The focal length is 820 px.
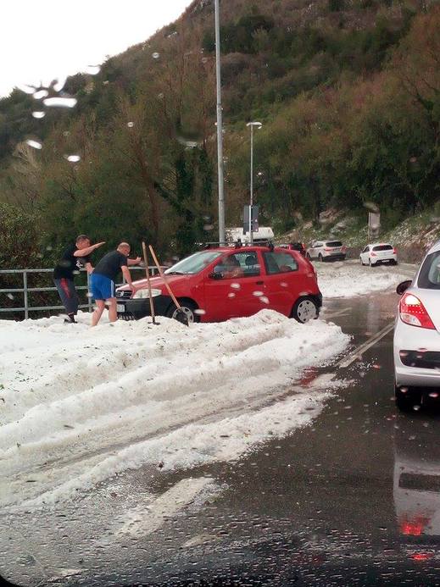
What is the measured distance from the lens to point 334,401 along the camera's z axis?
319 inches

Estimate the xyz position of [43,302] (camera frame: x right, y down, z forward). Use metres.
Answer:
(-5.22, 0.28, 24.34)

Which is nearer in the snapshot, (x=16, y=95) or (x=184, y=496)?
(x=184, y=496)

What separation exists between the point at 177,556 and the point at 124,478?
5.06ft

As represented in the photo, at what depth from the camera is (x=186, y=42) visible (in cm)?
3422

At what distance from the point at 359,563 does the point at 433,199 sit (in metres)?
60.6

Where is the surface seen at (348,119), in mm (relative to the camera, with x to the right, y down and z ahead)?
(11108, -15154, 71312)

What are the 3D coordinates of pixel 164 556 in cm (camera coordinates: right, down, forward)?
(-27, 127, 397)

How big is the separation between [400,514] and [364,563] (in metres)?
0.85

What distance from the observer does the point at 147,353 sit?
10.2 metres

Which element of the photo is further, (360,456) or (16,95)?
(16,95)

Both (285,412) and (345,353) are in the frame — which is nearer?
(285,412)

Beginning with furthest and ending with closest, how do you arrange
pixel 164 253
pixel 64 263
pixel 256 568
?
pixel 164 253 → pixel 64 263 → pixel 256 568

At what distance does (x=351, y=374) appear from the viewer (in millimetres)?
9891

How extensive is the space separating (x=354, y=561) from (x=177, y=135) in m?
30.4

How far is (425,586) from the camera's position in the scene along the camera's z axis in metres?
3.57

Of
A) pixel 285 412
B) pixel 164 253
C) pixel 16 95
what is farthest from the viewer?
pixel 16 95

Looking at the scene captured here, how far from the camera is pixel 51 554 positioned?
4047mm

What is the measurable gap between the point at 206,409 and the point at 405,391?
1.84 metres

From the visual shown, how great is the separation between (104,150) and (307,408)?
2794 cm

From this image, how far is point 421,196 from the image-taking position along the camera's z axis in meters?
62.1

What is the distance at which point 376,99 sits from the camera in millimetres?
64625

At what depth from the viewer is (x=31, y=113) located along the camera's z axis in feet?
152
